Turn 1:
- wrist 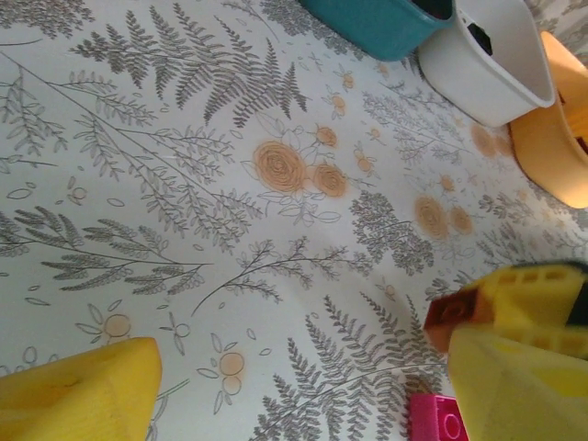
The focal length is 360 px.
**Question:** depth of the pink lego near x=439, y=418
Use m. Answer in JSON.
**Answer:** {"value_m": 0.210}

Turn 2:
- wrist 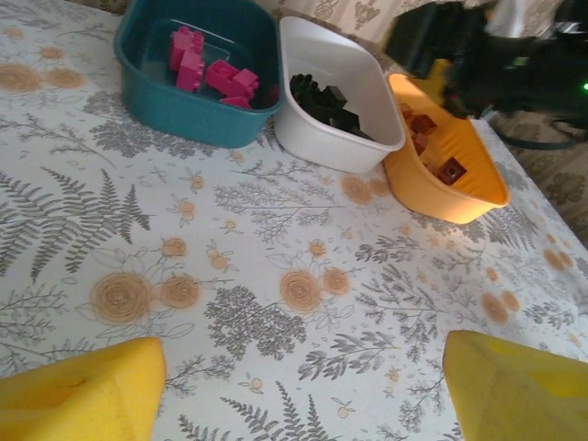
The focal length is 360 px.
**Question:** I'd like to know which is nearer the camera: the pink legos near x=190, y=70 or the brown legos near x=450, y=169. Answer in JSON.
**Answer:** {"value": "pink legos"}

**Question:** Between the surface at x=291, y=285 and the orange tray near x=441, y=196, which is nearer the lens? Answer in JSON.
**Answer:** {"value": "surface at x=291, y=285"}

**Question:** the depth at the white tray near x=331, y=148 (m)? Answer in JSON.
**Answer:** {"value_m": 0.410}

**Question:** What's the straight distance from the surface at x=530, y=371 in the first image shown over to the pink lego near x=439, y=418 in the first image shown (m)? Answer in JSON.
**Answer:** {"value_m": 0.172}

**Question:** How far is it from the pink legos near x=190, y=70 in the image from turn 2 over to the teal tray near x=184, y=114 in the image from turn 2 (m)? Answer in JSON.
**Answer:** {"value_m": 0.088}

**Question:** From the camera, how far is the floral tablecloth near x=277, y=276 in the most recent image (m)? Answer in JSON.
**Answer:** {"value_m": 0.324}

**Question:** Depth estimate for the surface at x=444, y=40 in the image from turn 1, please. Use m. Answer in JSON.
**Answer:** {"value_m": 0.365}

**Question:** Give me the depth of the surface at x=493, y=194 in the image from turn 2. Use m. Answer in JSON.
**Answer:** {"value_m": 0.490}

